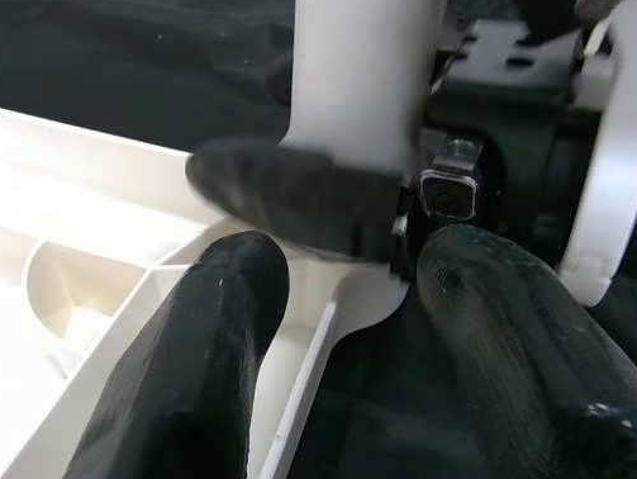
Along the camera's viewing axis, the surface at (376,198) is 12.5 cm out.
The camera is separated from the surface at (584,284) by 10.8 cm.
Seen from the camera, the surface at (518,326) lies at a depth of 6.7 cm.
Comparing the surface at (298,100) and the surface at (189,74), the more distant object is the surface at (189,74).
The camera sees the surface at (528,327) at a depth of 6.6 cm.
In this image, the depth of the surface at (226,161) is roughly 14.0 cm.
